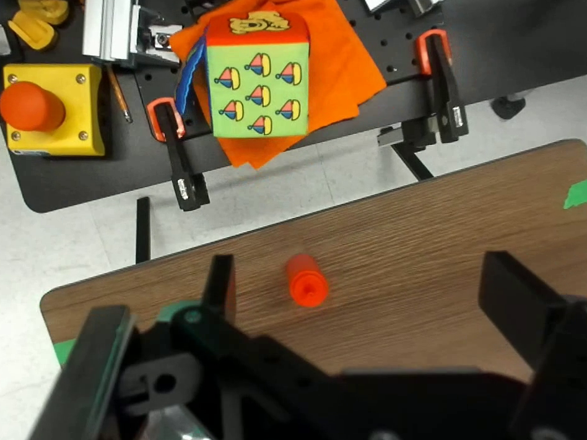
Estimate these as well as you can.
depth from camera for the surface at <200, 224> Answer: 1186 mm
Depth-wise, which is further back, the surface at <52, 272> or the surface at <297, 301>? Answer: the surface at <52, 272>
Camera distance of the surface at <88, 99>? Answer: 385 mm
How far off is the surface at <151, 311> from whoever took this picture? Answer: 497 mm
Check: the surface at <425, 280> nearer than 1200 mm to camera? True or false? Answer: true
Give the depth of the surface at <497, 65> relative to the camera. Answer: 477 mm
How far do you reckon the surface at <297, 301> is from the surface at <425, 280>? Answer: 190 mm
